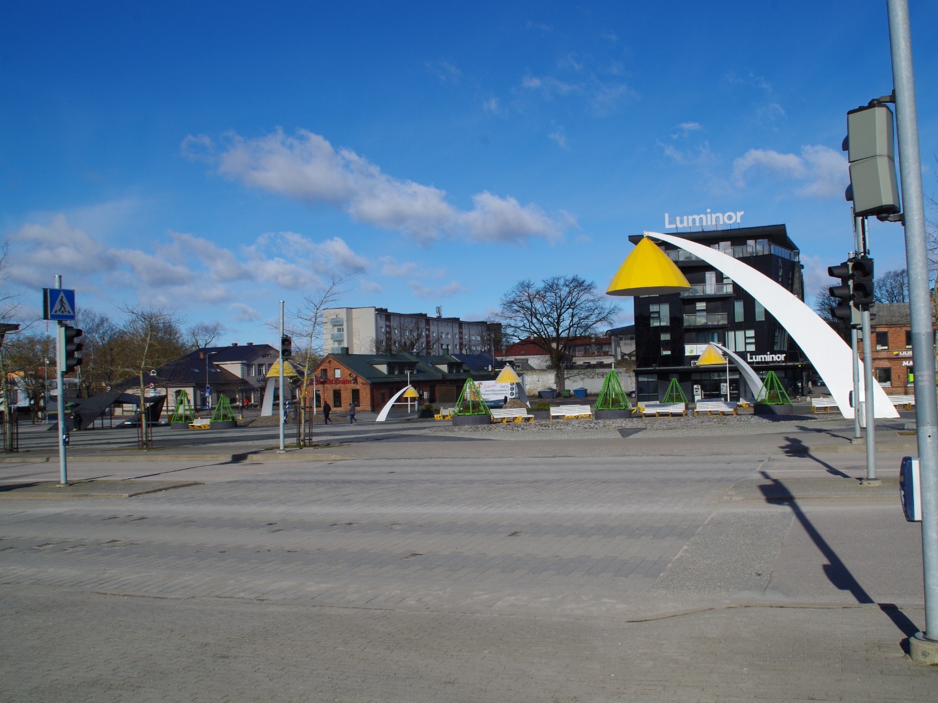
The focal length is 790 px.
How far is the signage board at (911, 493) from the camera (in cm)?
488.0
